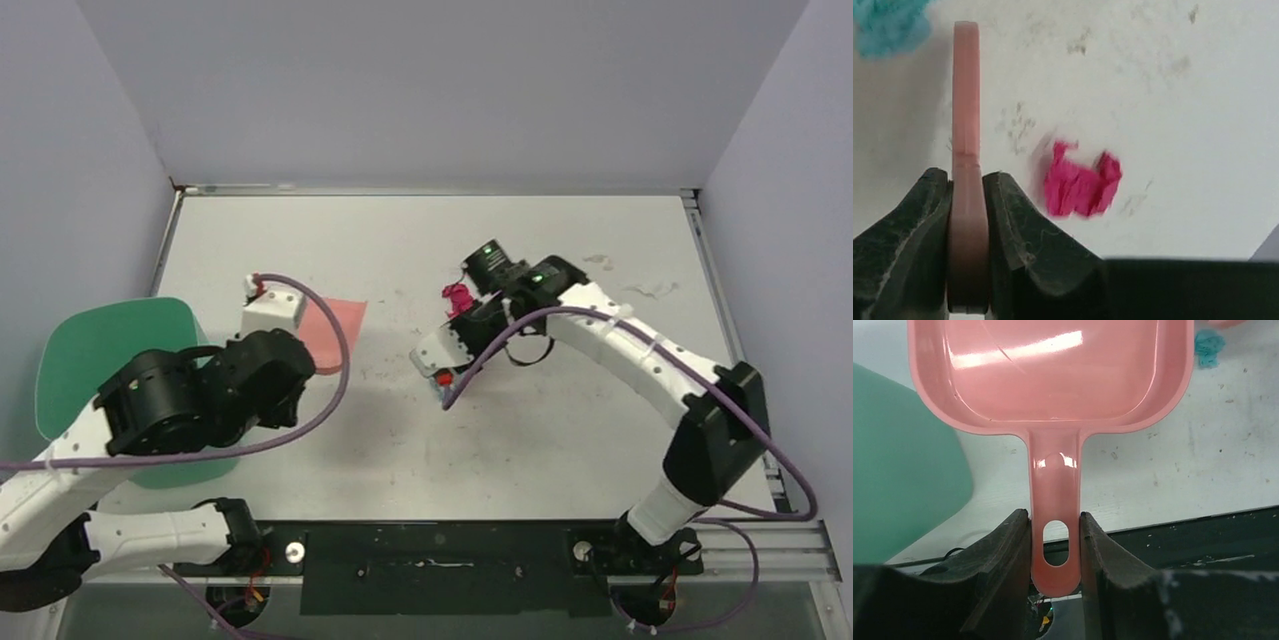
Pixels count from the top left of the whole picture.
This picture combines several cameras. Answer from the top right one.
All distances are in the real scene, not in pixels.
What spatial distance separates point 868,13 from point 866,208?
12.4 centimetres

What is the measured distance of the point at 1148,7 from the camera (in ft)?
1.147

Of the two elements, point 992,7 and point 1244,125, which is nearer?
point 992,7

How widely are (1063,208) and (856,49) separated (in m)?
0.187

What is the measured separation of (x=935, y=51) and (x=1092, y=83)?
0.119m

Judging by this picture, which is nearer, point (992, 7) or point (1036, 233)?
point (1036, 233)

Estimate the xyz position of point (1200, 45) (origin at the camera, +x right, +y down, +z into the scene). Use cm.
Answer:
(9.9, -8.6, 39.1)

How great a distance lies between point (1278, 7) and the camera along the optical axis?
1.367 feet

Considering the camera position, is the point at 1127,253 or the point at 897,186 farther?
the point at 1127,253

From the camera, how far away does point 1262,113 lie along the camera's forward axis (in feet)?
1.533

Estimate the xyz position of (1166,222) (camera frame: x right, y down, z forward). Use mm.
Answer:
(86, 54, 469)

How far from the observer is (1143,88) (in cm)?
38.0

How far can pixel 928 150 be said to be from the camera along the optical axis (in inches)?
12.16

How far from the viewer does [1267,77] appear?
449 mm

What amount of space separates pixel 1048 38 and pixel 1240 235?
32.3 centimetres

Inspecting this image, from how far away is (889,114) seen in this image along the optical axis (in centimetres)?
28.3

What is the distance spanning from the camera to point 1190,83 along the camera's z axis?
0.404 m
